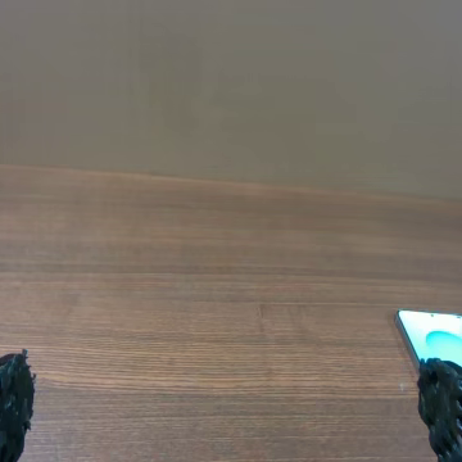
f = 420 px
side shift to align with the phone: Right: 186 mm.
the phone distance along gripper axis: 224 mm.
